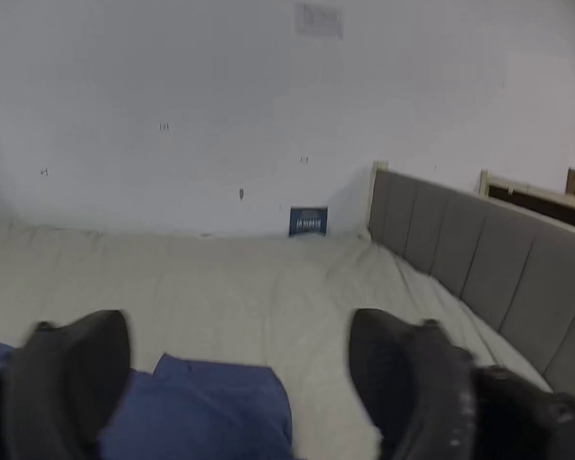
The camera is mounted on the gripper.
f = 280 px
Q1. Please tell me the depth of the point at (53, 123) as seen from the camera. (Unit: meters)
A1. About 0.878 metres

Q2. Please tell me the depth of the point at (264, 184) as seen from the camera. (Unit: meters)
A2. About 1.181 metres

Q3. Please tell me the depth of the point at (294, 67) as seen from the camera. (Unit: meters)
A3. About 1.040 metres

